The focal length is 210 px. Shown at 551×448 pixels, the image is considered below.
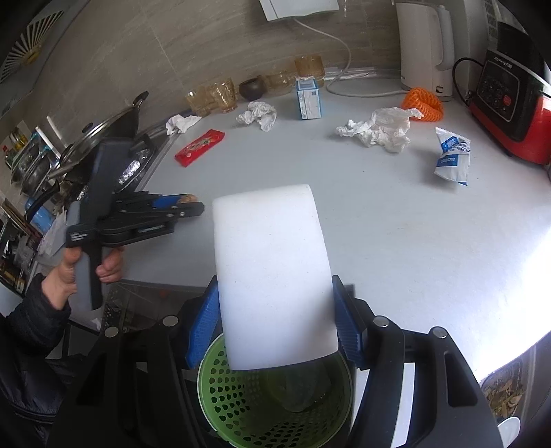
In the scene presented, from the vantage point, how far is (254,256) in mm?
115

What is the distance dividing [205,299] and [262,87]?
58.8cm

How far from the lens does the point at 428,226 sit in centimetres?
18.6

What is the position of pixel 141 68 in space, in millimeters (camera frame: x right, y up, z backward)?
(-449, 530, -452)

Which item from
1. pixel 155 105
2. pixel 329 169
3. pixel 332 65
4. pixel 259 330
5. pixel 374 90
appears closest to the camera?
pixel 259 330

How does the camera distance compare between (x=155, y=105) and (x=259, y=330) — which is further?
(x=155, y=105)

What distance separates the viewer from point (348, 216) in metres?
0.225

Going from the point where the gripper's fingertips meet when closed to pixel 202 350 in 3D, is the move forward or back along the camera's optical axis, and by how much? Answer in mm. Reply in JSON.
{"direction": "back", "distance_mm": 53}

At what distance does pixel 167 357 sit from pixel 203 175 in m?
0.349

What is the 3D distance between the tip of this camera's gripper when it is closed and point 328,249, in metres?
0.097

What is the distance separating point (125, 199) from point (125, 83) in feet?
2.123

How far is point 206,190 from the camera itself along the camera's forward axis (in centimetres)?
32.8

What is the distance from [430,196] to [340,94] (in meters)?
0.353

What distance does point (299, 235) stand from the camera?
11.9 cm

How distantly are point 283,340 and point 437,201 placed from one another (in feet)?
0.761

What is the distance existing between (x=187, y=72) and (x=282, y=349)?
0.733 metres

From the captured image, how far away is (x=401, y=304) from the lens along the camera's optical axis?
0.155 metres

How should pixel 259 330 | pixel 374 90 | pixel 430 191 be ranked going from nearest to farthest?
pixel 259 330 < pixel 430 191 < pixel 374 90

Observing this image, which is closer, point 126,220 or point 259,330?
point 259,330

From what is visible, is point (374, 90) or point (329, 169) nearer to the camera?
point (329, 169)

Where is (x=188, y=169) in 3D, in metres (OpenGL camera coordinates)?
(-0.176, 0.117, -0.396)

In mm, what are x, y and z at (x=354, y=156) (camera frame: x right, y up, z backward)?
(114, 100, -278)

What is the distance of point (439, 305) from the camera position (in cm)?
14.0

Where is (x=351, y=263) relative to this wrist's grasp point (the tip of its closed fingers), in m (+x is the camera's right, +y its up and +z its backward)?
(0.072, 0.001, -0.064)

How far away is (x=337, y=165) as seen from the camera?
276 mm

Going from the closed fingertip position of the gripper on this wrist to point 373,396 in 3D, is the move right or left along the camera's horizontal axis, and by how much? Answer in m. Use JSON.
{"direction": "right", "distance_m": 0.026}

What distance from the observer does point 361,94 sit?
0.402 meters
